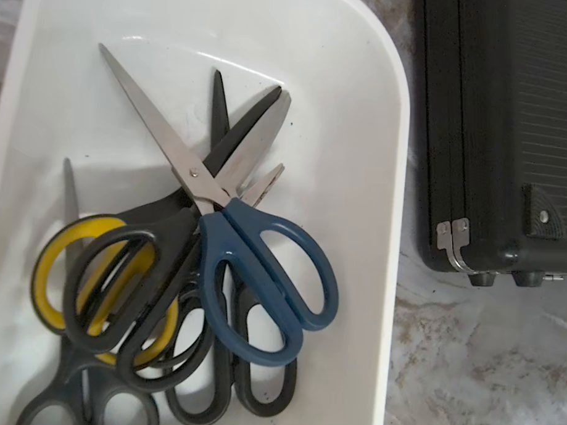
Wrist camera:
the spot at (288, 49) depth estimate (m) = 0.22
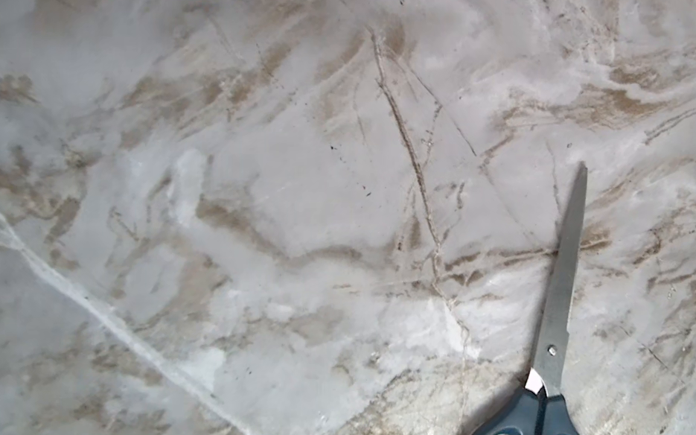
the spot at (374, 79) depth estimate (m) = 0.21
